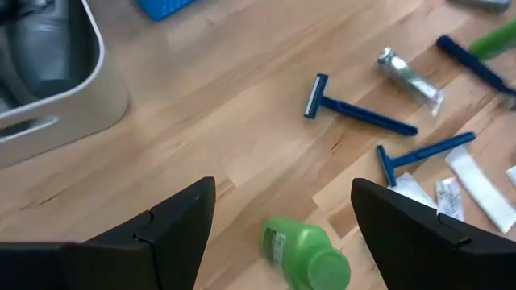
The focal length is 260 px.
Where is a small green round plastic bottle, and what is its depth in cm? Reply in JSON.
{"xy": [301, 254], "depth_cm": 12.9}
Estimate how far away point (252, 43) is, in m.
0.240
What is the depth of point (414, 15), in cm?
28.5
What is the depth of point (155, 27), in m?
0.223
